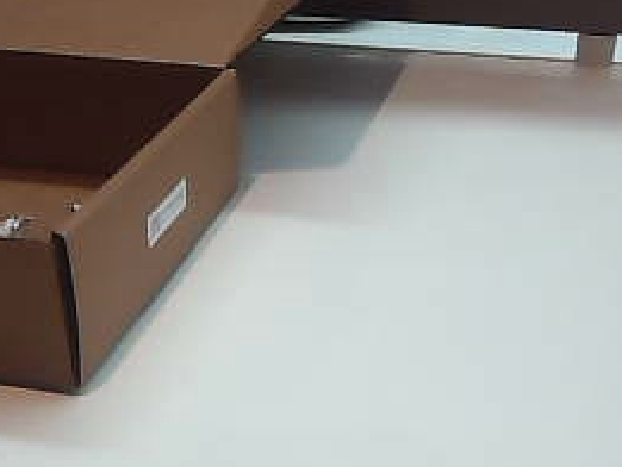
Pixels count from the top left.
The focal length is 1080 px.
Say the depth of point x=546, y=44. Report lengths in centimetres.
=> 74.4
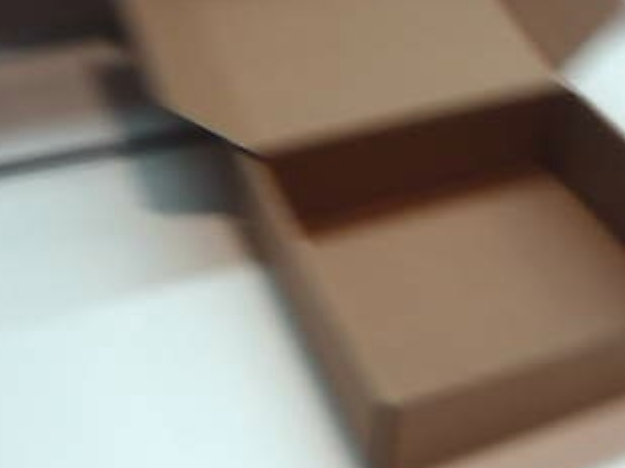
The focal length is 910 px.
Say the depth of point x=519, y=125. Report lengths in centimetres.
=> 54.8
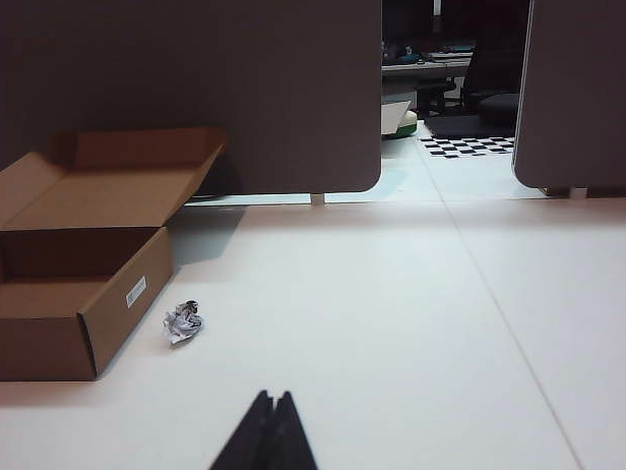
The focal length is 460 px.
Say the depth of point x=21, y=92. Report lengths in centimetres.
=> 70.4
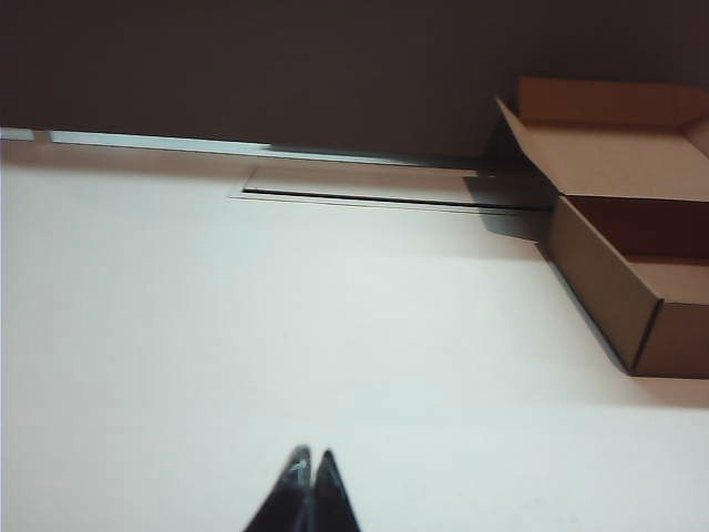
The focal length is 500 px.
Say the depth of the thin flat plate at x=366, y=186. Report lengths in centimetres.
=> 64.0
